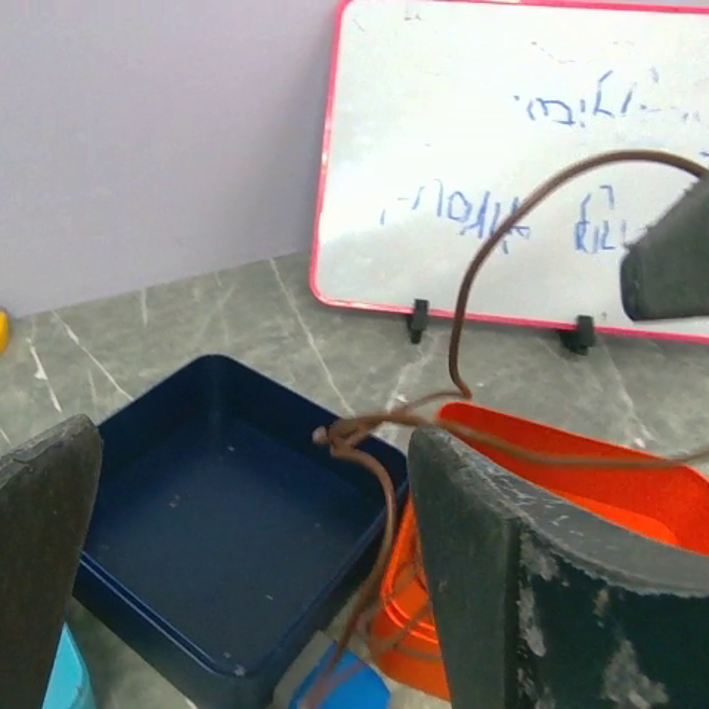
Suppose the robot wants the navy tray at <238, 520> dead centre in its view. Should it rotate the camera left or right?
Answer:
Left.
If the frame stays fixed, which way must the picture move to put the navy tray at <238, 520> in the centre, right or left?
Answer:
Right.
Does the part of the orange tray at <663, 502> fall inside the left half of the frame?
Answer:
No.
